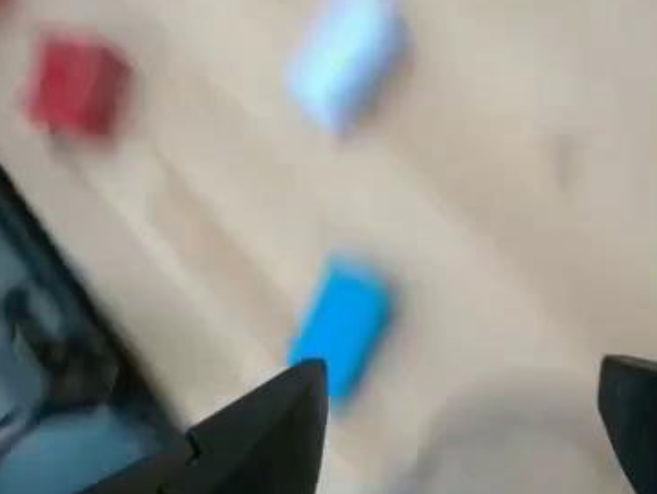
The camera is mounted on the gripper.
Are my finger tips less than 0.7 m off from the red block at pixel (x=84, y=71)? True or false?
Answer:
true
